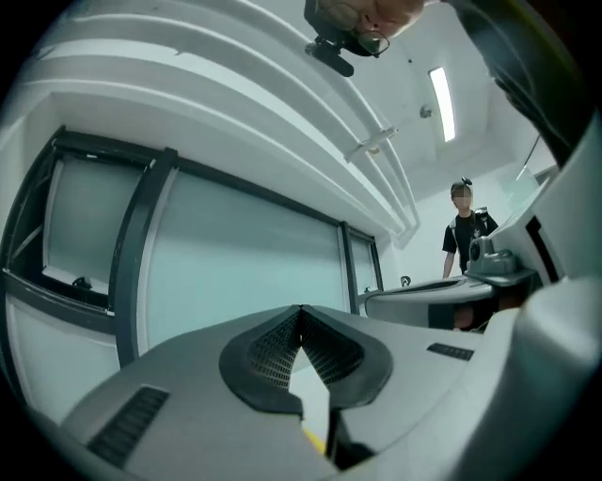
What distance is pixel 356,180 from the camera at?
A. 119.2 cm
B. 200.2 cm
A.
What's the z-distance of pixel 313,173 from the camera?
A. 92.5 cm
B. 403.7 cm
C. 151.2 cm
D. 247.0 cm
A.
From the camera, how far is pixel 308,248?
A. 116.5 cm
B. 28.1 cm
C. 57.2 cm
A.
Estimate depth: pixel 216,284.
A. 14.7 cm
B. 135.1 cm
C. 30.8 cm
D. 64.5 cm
D.
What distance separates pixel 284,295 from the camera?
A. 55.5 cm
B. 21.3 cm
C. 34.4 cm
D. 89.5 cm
D.
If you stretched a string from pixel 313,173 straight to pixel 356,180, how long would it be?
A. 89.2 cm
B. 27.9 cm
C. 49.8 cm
C.
